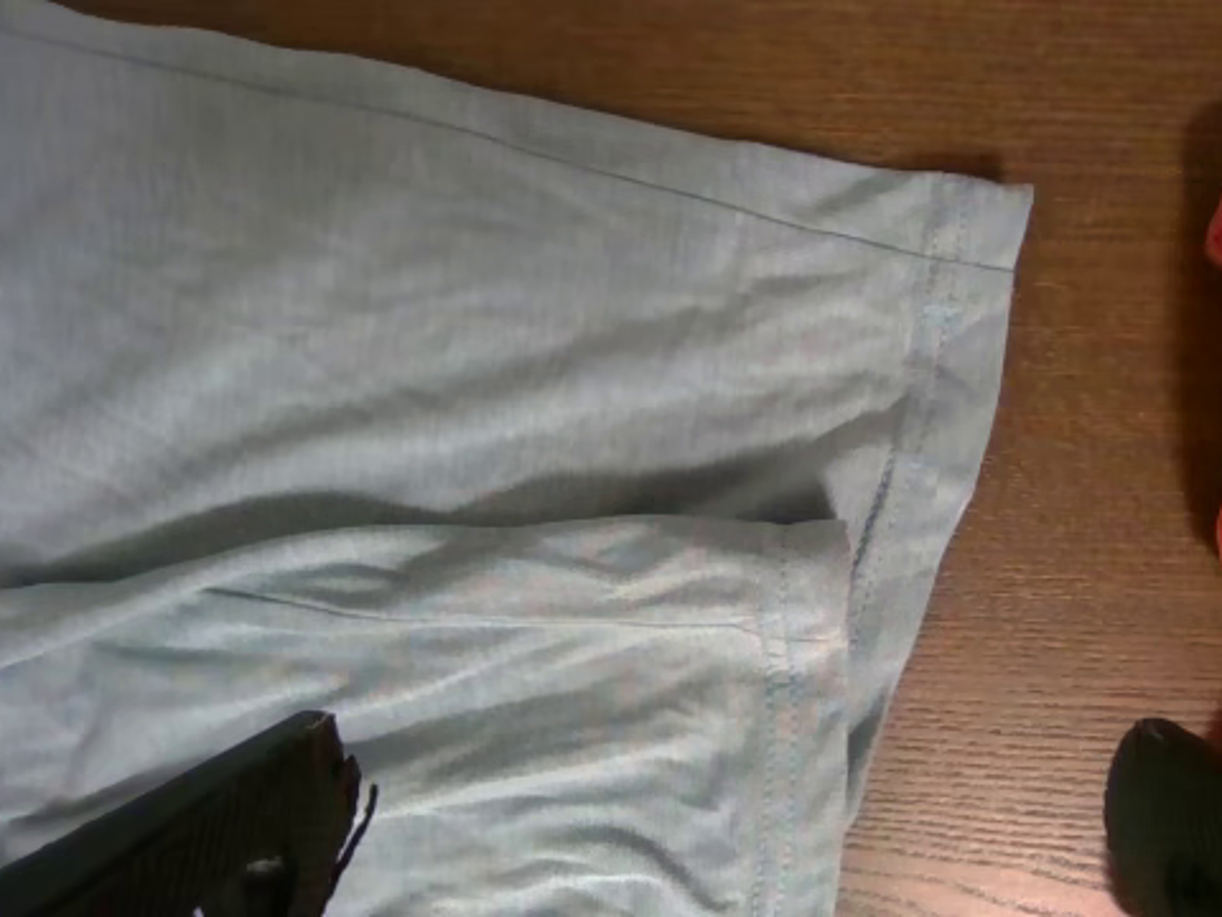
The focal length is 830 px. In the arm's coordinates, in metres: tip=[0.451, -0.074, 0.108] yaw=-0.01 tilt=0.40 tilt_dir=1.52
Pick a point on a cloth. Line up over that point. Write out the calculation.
Cloth: at (462, 390)
Spot straight below the gripper: (724, 586)
Error right in the picture ~ -0.065 m
Error up in the picture ~ 0.047 m
Picture right, in the arm's axes = (cos(yaw), sin(yaw)) = (cos(-0.01), sin(-0.01)) = (1.000, -0.010)
Picture up, in the arm's axes = (-sin(yaw), cos(yaw)) = (0.010, 1.000)
Move = error right * picture right + error up * picture up = -0.065 * (1.000, -0.010) + 0.047 * (0.010, 1.000) = (-0.065, 0.048) m
Target = tip + move = (0.451, -0.074) + (-0.065, 0.048) = (0.386, -0.026) m
Length of the move = sqrt((-0.065)**2 + 0.048**2) = 0.081 m
Lined up to begin with (within 0.02 m)? 0.081 >= 0.02, so no
